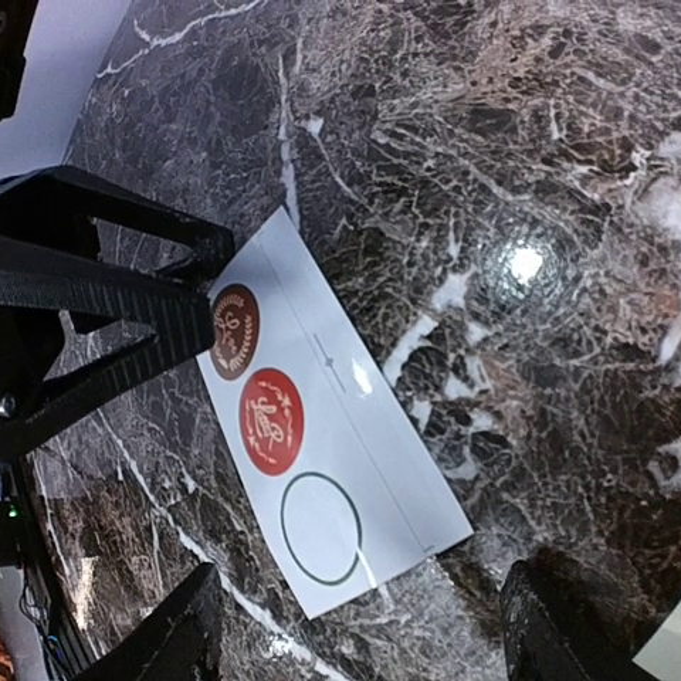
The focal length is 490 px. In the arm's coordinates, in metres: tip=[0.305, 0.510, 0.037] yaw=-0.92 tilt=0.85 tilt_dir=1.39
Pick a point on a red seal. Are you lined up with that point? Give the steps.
Red seal: pixel (271, 414)
Going straight down, the gripper lands at: (419, 562)
Offset right in the picture ≈ -0.051 m
Offset up in the picture ≈ 0.037 m
Picture right, in the arm's axes = (cos(yaw), sin(yaw)) = (cos(-0.92), sin(-0.92)) = (0.606, -0.796)
Picture up, in the arm's axes = (-sin(yaw), cos(yaw)) = (0.796, 0.606)
Move = offset right × picture right + offset up × picture up = -0.051 × (0.606, -0.796) + 0.037 × (0.796, 0.606) = (-0.001, 0.063) m
Goal = tip + move = (0.305, 0.510) + (-0.001, 0.063) = (0.304, 0.573) m
Distance to move = √((-0.001)² + 0.063²) = 0.063 m
Lined up (within 0.02 m)? 0.063 ≥ 0.02, so no
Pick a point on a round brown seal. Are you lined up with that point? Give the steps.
Round brown seal: pixel (237, 319)
Going straight down, the gripper lands at: (419, 562)
Offset right in the picture ≈ -0.070 m
Offset up in the picture ≈ 0.068 m
Picture right, in the arm's axes = (cos(yaw), sin(yaw)) = (cos(-0.92), sin(-0.92)) = (0.606, -0.796)
Picture up, in the arm's axes = (-sin(yaw), cos(yaw)) = (0.796, 0.606)
Move = offset right × picture right + offset up × picture up = -0.070 × (0.606, -0.796) + 0.068 × (0.796, 0.606) = (0.012, 0.097) m
Goal = tip + move = (0.305, 0.510) + (0.012, 0.097) = (0.317, 0.607) m
Distance to move = √(0.012² + 0.097²) = 0.098 m
Lined up (within 0.02 m)? 0.098 ≥ 0.02, so no
